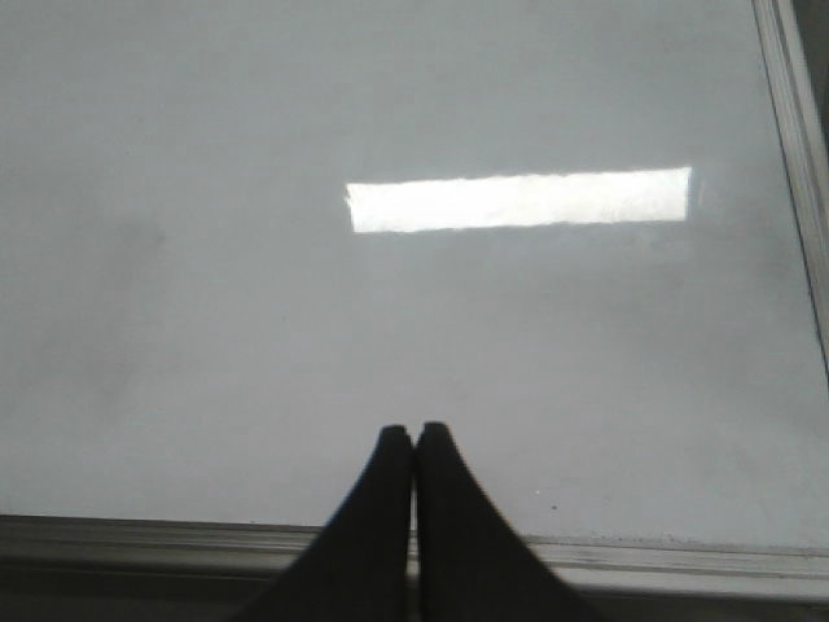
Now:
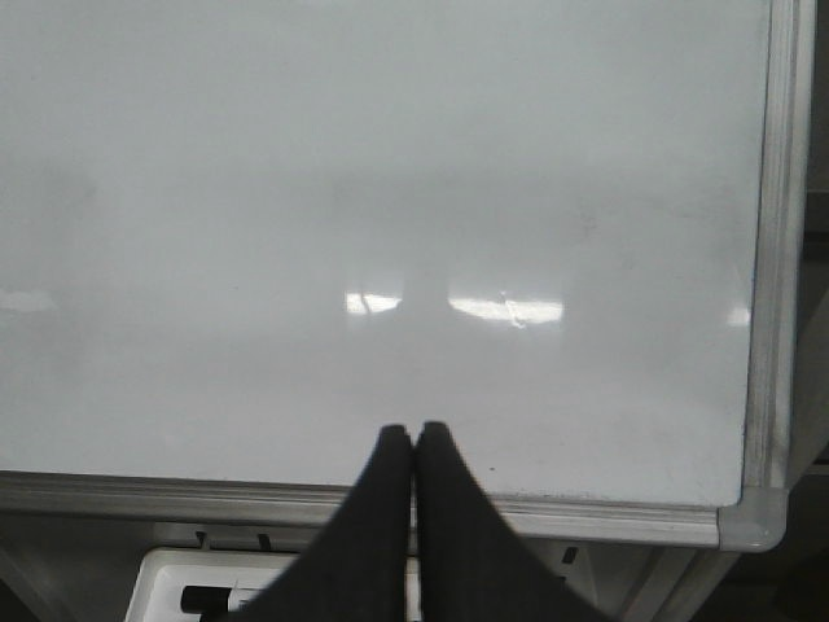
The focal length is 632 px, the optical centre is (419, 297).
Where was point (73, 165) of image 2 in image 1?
[150, 215]
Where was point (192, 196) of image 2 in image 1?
[252, 236]
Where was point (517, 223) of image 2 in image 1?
[558, 249]
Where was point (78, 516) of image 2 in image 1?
[85, 565]
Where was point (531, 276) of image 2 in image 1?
[577, 297]
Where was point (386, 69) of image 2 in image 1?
[431, 130]
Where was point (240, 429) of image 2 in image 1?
[274, 462]
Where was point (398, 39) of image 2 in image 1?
[441, 108]
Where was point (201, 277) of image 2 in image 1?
[252, 308]
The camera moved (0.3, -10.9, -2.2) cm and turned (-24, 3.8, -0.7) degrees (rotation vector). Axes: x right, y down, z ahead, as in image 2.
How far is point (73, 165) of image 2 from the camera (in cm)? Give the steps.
Same point in image 1: (150, 215)
Lens distortion: small
Corrected for the turn = (150, 215) rotated by (24, -3.8, 0.7) degrees = (51, -102)
Parallax in y = -102 - 165 = -267 px
Pixels from centre = -102 - 297 = -399 px
Depth = (focal length · move down - pixels from centre · move ahead) / parallax = (632 · (-10.9) - (-399) · (-2.2)) / (-267) = (-6888.8 - 877.8) / (-267) = -7766.6 / (-267) = 29.1 cm
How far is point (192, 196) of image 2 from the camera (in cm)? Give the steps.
Same point in image 1: (252, 236)
Lens distortion: small
Corrected for the turn = (252, 236) rotated by (24, -3.8, 0.7) degrees = (180, -69)
Parallax in y = -69 - 196 = -265 px
Pixels from centre = -69 - 297 = -366 px
Depth = (focal length · move down - pixels from centre · move ahead) / parallax = (632 · (-10.9) - (-366) · (-2.2)) / (-265) = (-6888.8 - 805.2) / (-265) = -7694 / (-265) = 29.0 cm
